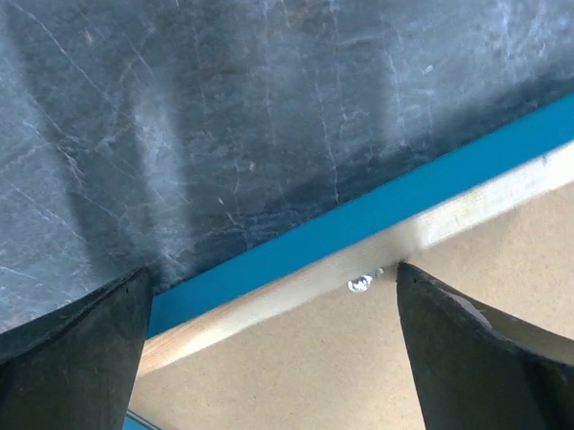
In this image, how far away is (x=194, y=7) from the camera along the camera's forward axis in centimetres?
10.1

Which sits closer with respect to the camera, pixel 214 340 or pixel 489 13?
pixel 489 13

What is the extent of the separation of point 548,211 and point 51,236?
0.165 meters

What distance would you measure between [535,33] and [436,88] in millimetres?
29

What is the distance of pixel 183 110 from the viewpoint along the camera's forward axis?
0.115 meters

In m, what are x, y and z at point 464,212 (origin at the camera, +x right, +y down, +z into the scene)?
(0.053, -0.001, 0.128)

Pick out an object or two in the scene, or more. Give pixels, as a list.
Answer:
- small screw [361, 282]

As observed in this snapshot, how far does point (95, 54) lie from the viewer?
0.103 meters

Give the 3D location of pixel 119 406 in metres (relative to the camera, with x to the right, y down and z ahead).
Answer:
(-0.047, 0.053, 0.115)

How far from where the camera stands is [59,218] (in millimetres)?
130

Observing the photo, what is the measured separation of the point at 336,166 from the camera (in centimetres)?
13.3

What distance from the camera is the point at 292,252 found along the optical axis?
13.5 centimetres

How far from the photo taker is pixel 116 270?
145 millimetres

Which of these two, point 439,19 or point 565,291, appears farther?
point 565,291

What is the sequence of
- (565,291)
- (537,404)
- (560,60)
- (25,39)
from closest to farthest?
1. (537,404)
2. (25,39)
3. (560,60)
4. (565,291)

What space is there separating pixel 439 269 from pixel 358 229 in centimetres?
4.6

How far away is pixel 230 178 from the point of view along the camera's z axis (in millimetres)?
130

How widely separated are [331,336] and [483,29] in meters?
0.117
